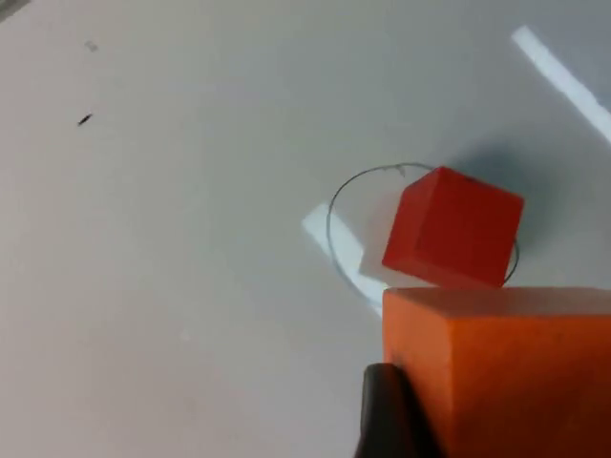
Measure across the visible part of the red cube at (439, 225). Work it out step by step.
Physical size: about 7.0 cm
Endpoints: (396, 213), (513, 247)
Apparent size = sqrt((513 - 396)^2 + (247 - 213)^2) = 122 px
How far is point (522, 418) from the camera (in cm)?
9.0
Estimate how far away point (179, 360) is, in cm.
31.5
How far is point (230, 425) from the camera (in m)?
0.315
